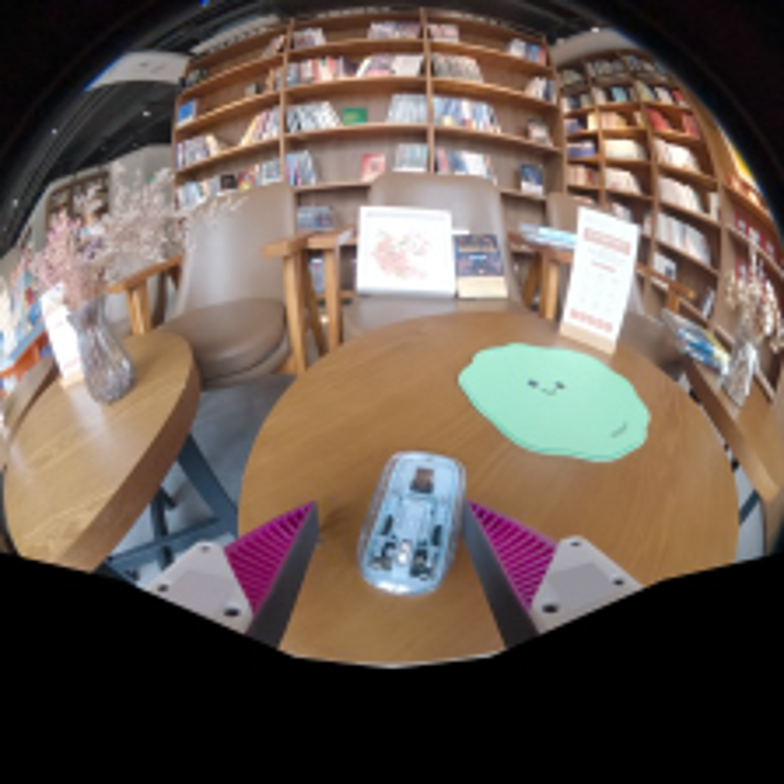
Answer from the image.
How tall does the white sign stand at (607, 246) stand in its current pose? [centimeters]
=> I'd say 20.4 cm.
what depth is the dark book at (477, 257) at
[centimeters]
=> The depth is 86.4 cm.
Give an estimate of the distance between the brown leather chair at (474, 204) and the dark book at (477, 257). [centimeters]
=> Around 22.1 cm.
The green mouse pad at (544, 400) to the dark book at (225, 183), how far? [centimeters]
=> They're about 221.8 cm apart.
